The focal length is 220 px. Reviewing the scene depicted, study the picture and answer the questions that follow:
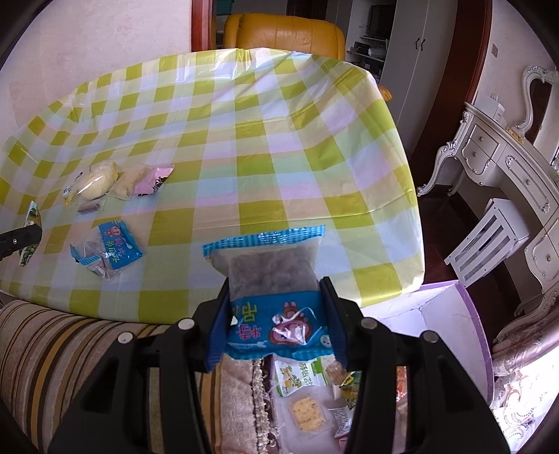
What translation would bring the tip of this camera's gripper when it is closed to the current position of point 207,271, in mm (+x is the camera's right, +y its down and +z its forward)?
(-72, 5, 75)

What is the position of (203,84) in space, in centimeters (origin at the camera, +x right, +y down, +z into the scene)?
(-20.1, -38.8, 45.4)

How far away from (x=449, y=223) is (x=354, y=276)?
1479mm

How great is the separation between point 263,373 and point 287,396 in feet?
0.383

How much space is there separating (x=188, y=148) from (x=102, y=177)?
0.532ft

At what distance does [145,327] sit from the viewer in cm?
15.9

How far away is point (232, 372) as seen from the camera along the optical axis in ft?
0.476

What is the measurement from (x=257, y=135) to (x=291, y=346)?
359 millimetres

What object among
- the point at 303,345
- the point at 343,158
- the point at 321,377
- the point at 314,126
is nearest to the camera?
the point at 303,345

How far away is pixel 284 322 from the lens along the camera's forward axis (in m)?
0.092

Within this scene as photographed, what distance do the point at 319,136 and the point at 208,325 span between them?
339mm

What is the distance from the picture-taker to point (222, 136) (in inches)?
14.52

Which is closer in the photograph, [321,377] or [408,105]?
[321,377]

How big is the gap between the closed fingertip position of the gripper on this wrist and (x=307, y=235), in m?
0.037

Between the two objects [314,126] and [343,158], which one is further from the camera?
[314,126]

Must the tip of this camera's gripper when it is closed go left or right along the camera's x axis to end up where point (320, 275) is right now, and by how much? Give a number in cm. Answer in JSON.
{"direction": "right", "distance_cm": 4.1}

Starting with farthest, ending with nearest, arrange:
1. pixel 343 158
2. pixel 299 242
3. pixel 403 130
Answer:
pixel 403 130 → pixel 343 158 → pixel 299 242

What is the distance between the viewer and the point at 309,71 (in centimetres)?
40.9

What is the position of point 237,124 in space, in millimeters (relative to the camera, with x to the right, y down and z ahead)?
(-81, -209, 387)

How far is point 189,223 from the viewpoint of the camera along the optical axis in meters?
0.240

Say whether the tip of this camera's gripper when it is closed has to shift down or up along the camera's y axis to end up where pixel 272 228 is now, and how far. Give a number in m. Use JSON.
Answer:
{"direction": "up", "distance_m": 0.038}

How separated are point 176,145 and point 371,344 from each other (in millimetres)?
417

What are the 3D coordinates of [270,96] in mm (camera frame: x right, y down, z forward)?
(-19, -301, 419)

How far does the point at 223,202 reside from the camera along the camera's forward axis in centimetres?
26.5

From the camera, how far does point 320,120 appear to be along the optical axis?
33.7 cm

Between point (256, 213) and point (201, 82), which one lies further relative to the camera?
point (201, 82)

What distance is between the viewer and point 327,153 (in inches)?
12.60
